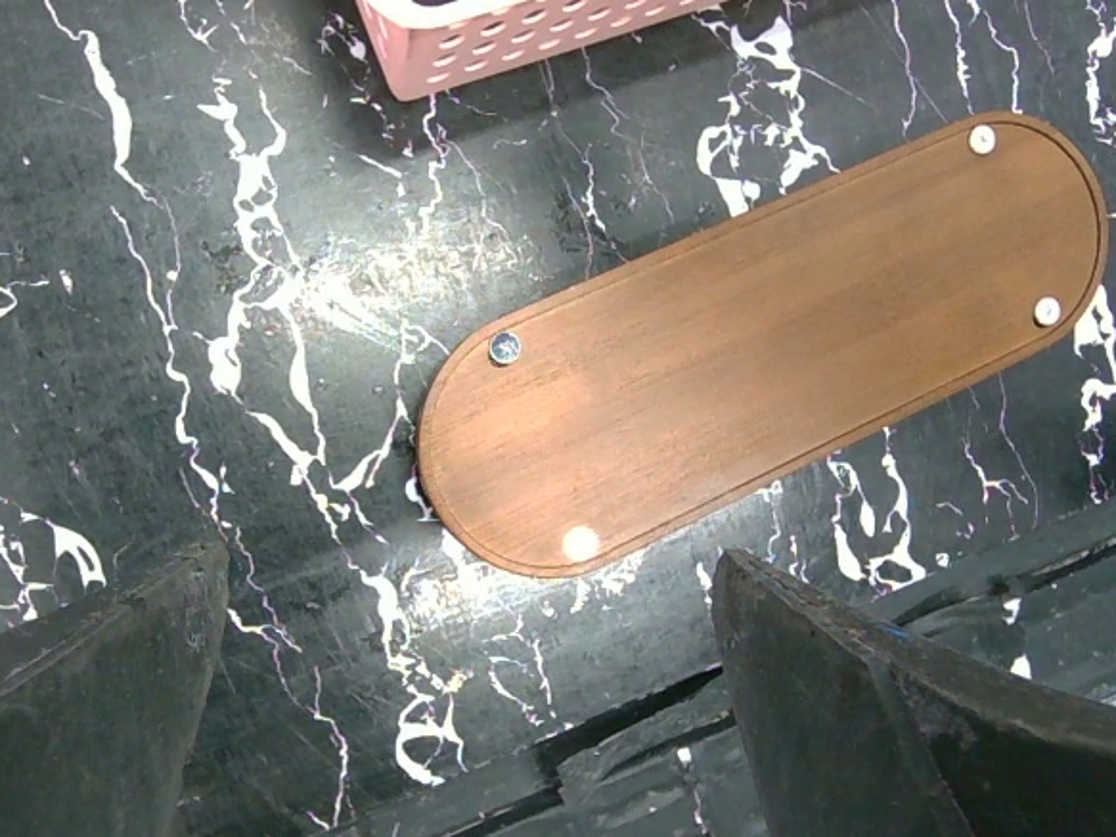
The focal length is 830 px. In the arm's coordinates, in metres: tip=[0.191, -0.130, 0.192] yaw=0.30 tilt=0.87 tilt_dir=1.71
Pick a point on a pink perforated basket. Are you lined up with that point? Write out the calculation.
Pink perforated basket: at (468, 39)
Spot straight below the gripper: (389, 505)
Error right in the picture ≈ 0.020 m
Error up in the picture ≈ 0.154 m
Picture right, in the arm's axes = (cos(yaw), sin(yaw)) = (cos(0.30), sin(0.30)) = (0.955, 0.296)
Picture up, in the arm's axes = (-sin(yaw), cos(yaw)) = (-0.296, 0.955)
Move = error right × picture right + error up × picture up = 0.020 × (0.955, 0.296) + 0.154 × (-0.296, 0.955) = (-0.026, 0.153) m
Goal = tip + move = (0.191, -0.130) + (-0.026, 0.153) = (0.165, 0.023) m
Length of the move = √((-0.026)² + 0.153²) = 0.155 m
Lined up (within 0.02 m)? 0.155 ≥ 0.02, so no
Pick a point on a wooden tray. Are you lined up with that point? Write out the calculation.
Wooden tray: at (766, 339)
Spot straight below the gripper: (389, 505)
Error right in the picture ≈ 0.143 m
Error up in the picture ≈ 0.064 m
Picture right, in the arm's axes = (cos(yaw), sin(yaw)) = (cos(0.30), sin(0.30)) = (0.955, 0.296)
Picture up, in the arm's axes = (-sin(yaw), cos(yaw)) = (-0.296, 0.955)
Move = error right × picture right + error up × picture up = 0.143 × (0.955, 0.296) + 0.064 × (-0.296, 0.955) = (0.118, 0.103) m
Goal = tip + move = (0.191, -0.130) + (0.118, 0.103) = (0.309, -0.027) m
Length of the move = √(0.118² + 0.103²) = 0.157 m
Lined up (within 0.02 m)? 0.157 ≥ 0.02, so no
